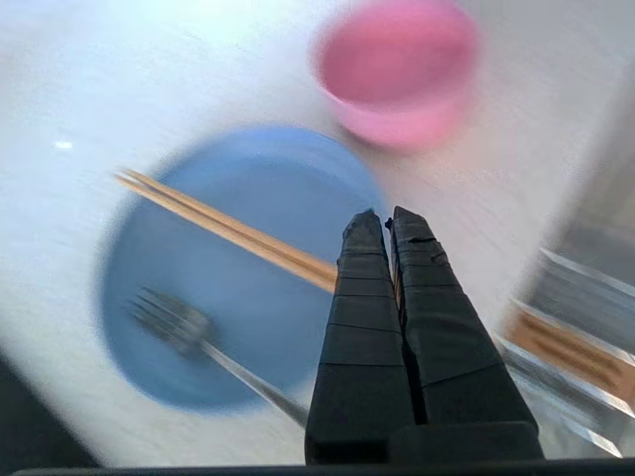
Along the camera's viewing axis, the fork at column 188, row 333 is 9.8 inches out.
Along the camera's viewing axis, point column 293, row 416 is 8.8 inches out.
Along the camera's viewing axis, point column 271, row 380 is 9.1 inches out.
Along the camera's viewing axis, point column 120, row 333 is 9.8 inches out.
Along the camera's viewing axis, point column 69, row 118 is 15.2 inches out.
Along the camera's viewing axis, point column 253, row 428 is 8.8 inches out.
